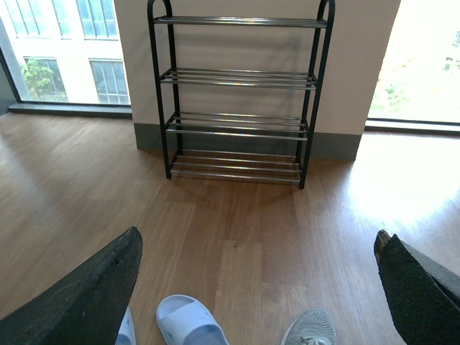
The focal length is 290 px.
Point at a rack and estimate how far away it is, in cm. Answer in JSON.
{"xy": [233, 164], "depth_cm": 115.3}
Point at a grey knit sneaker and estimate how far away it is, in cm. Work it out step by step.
Position in the image: (313, 328)
Opposite edges: (290, 327), (333, 327)
Size in pixels = 333 - 290 = 43 px
Real size: about 8.8 cm
Distance from the camera = focal length * real size / size in pixels = 290 * 8.8 / 43 = 59.3 cm
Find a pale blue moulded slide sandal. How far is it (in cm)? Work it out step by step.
Position in the image: (185, 323)
Opposite edges: (157, 319), (214, 319)
Size in pixels = 214 - 157 = 57 px
Real size: about 11.9 cm
Distance from the camera = focal length * real size / size in pixels = 290 * 11.9 / 57 = 60.5 cm
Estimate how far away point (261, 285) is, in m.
0.670
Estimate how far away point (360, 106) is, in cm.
111.3
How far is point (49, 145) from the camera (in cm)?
126.1
